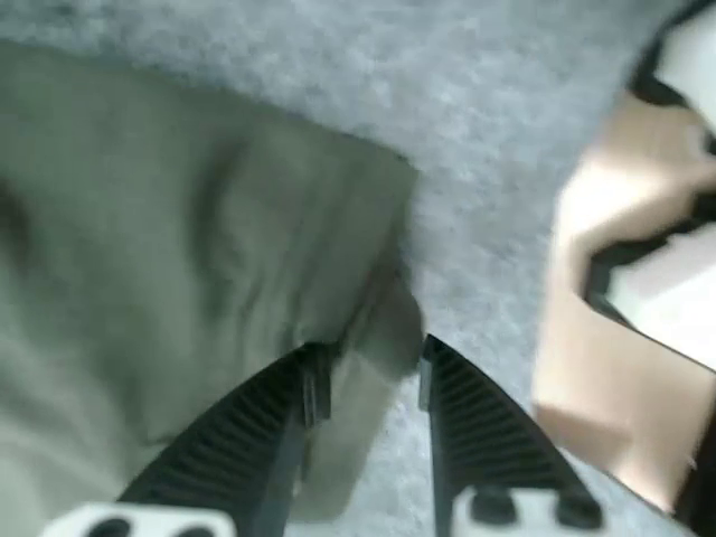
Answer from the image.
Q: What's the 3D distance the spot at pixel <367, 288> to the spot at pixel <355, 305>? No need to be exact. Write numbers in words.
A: Six millimetres
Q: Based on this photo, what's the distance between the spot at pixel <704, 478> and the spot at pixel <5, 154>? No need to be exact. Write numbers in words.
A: Two hundred twenty-nine millimetres
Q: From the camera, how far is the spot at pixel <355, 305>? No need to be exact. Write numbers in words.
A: One hundred twenty-five millimetres
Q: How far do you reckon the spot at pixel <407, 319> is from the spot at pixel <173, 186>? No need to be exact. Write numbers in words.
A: Sixty-three millimetres
